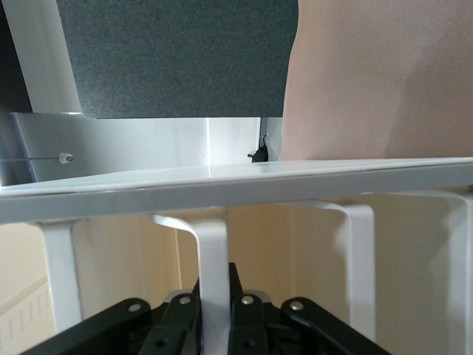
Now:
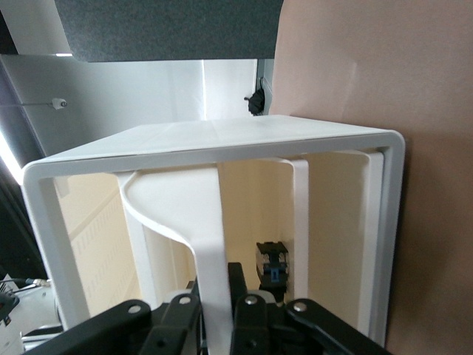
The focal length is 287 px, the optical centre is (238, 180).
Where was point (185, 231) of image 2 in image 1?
moved
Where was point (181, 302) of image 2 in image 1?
on the gripper
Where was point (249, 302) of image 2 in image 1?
on the gripper
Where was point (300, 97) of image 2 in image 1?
[318, 138]
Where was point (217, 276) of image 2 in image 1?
moved
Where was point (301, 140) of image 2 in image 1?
[361, 171]
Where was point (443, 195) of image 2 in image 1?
out of view
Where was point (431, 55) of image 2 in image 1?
out of view
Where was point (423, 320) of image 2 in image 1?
out of view
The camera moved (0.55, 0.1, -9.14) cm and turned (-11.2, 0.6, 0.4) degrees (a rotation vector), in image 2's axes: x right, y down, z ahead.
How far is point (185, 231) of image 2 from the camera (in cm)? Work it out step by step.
Match in image 1: it moved, so can't triangulate
Depth by eye ≈ 12.4 cm
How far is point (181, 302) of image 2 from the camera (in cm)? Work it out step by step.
Match in image 1: it moves with the camera, so can't triangulate
Depth by eye ≈ 11.8 cm
